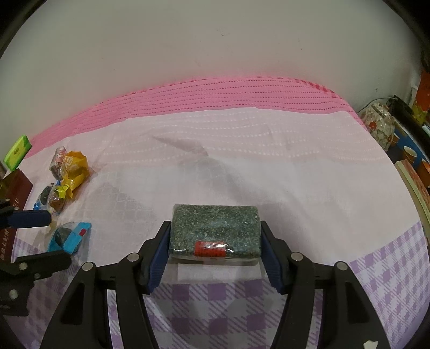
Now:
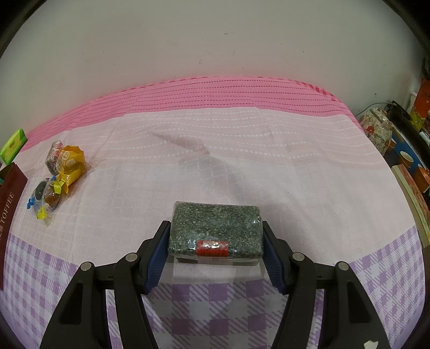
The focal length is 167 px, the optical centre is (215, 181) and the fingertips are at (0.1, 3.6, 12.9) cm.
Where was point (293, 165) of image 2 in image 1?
[293, 163]
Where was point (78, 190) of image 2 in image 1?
[82, 195]
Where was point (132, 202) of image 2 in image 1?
[134, 205]
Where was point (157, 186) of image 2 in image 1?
[158, 189]
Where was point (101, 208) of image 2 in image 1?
[104, 211]
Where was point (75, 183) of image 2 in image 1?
[79, 188]
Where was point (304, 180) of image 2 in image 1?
[304, 178]
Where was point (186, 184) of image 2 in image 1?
[185, 185]
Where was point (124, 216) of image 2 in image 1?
[127, 218]
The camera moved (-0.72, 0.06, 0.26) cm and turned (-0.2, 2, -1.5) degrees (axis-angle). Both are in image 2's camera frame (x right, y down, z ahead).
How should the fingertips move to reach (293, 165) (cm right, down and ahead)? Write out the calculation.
Same point in image 1: (293, 163)
Lens distortion: small
Corrected for the turn = (293, 163) rotated by (0.2, -2, 1.5) degrees = (286, 165)
Disparity in x = 286 - 293 = -7 px, too small to triangulate
Depth by eye ≈ 19.3 cm
Right of the camera ≈ 9.9 cm
Down from the camera ≈ -2.1 cm
Offset = (right, down, depth) - fingertips = (9.9, -2.1, 19.3) - (0.1, 3.6, 12.9) = (9.8, -5.7, 6.4) cm
Is that point where the fingertips would close? no
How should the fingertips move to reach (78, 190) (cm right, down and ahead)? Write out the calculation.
Same point in image 1: (82, 195)
Lens distortion: too large to triangulate
Depth by eye ≈ 15.7 cm
Right of the camera ≈ -17.1 cm
Down from the camera ≈ 1.1 cm
Offset = (right, down, depth) - fingertips = (-17.1, 1.1, 15.7) - (0.1, 3.6, 12.9) = (-17.2, -2.5, 2.8) cm
Is that point where the fingertips would close? no
